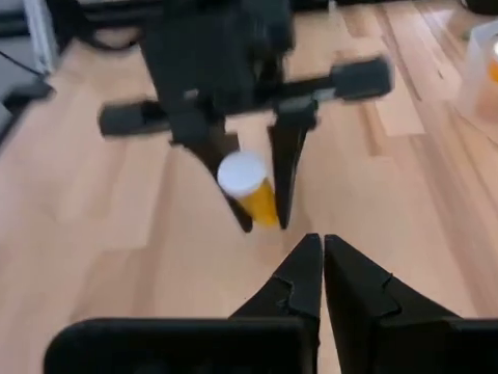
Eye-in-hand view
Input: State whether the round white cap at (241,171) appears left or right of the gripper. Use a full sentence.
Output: Relative to my fingers, the round white cap at (241,171) is on my left.
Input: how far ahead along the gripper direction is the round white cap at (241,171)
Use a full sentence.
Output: In the gripper's forward direction, the gap from the tips to the round white cap at (241,171) measures 10.2 cm.
